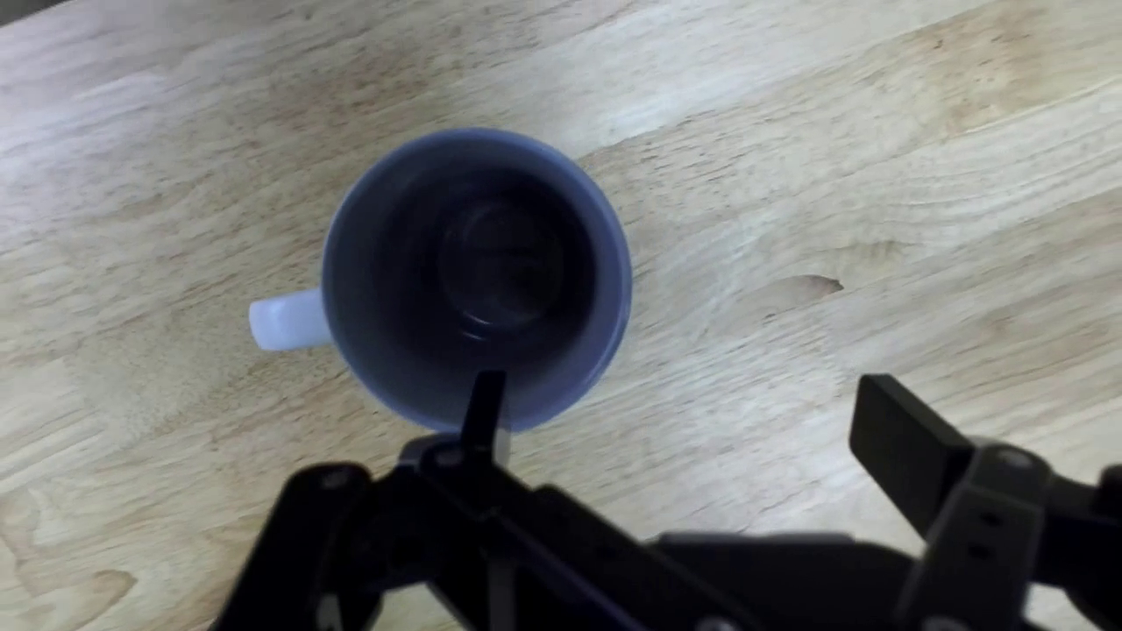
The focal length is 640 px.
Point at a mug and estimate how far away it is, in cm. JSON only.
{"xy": [477, 277], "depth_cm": 29.2}
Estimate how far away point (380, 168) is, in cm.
16.9
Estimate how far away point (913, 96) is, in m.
0.299
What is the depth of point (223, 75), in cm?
28.4
